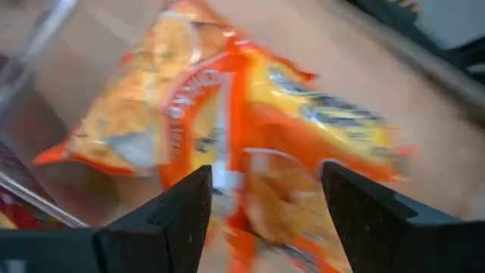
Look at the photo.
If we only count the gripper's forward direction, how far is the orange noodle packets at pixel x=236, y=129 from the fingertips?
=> In the pointing direction, the distance still to close between the jaws and the orange noodle packets at pixel x=236, y=129 is 4.6 centimeters.
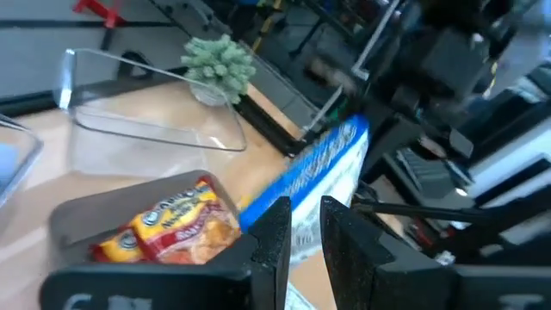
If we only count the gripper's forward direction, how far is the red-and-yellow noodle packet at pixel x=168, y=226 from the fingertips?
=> In the pointing direction, the distance still to close between the jaws and the red-and-yellow noodle packet at pixel x=168, y=226 is 17.2 centimeters.
